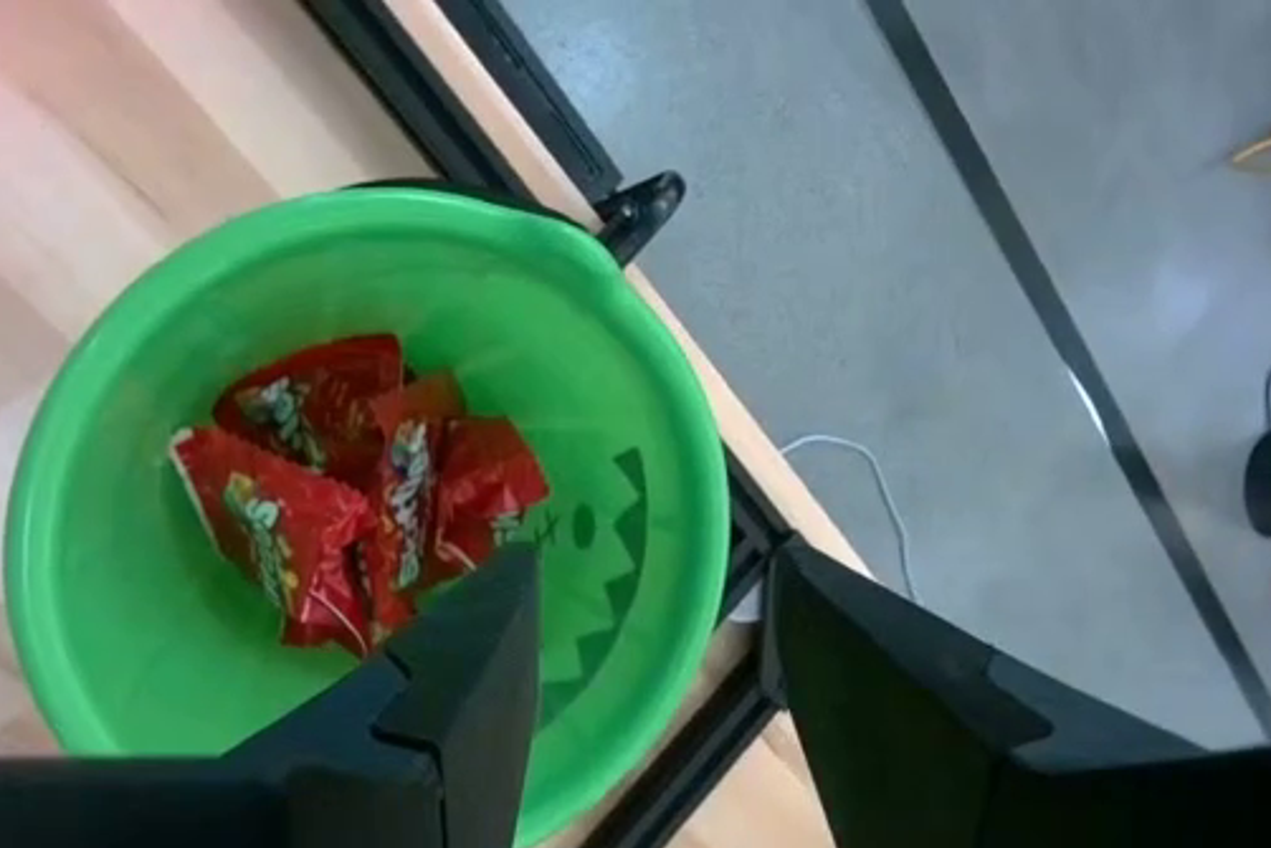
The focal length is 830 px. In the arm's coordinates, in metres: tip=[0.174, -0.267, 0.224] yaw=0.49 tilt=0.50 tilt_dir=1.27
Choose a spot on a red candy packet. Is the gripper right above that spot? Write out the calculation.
Red candy packet: pixel (489, 484)
Going straight down, the gripper lands at: (442, 496)
Error right in the image ≈ 0.014 m
Error up in the image ≈ 0.004 m
Image right, in the arm's axes = (cos(yaw), sin(yaw)) = (cos(0.49), sin(0.49)) = (0.882, 0.471)
Image up, in the arm's axes = (-sin(yaw), cos(yaw)) = (-0.471, 0.882)
Move = error right × image right + error up × image up = 0.014 × (0.882, 0.471) + 0.004 × (-0.471, 0.882) = (0.010, 0.010) m
Goal = tip + move = (0.174, -0.267) + (0.010, 0.010) = (0.184, -0.257) m
Length of the move = √(0.010² + 0.010²) = 0.014 m
Lined up (within 0.02 m)? 0.014 < 0.02, so yes
